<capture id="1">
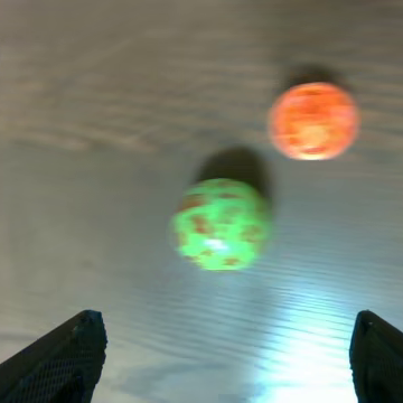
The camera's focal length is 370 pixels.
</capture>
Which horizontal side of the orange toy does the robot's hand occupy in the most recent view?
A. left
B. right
A
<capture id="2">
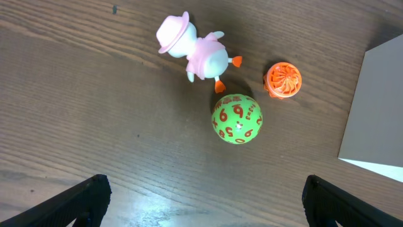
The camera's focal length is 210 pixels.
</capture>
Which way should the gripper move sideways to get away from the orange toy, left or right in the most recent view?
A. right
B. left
B
